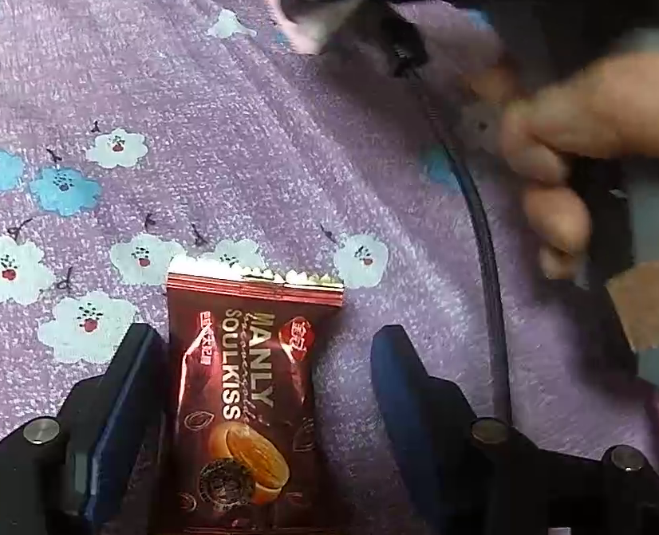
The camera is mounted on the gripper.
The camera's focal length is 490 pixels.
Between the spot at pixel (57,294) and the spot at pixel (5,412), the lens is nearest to the spot at pixel (5,412).
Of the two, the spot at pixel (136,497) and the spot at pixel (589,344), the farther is the spot at pixel (589,344).
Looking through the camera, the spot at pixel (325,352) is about 13.4cm away.
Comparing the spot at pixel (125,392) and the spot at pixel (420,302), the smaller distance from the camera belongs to the spot at pixel (125,392).
